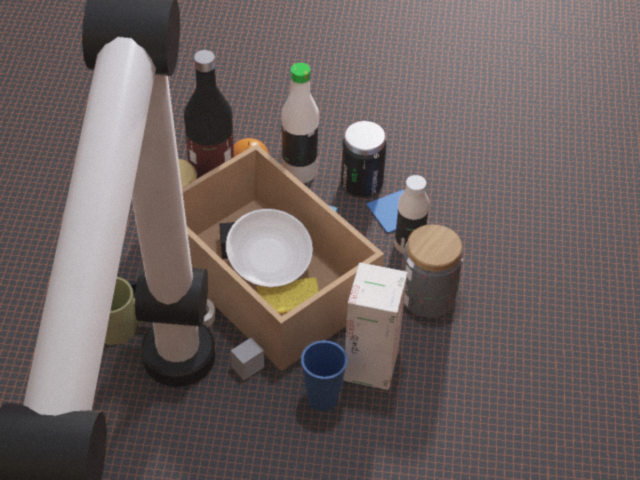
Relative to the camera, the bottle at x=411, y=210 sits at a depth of 1.98m.
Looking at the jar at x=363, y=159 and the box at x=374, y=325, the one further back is the jar.
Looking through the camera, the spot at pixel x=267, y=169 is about 2.04m away.
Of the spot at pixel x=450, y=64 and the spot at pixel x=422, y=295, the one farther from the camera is the spot at pixel x=450, y=64.
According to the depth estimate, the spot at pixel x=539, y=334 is 1.96m from the camera.
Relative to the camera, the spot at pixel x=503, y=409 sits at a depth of 1.87m.
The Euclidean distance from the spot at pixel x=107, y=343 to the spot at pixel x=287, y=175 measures 0.38m.
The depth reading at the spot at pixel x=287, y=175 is 2.00m.
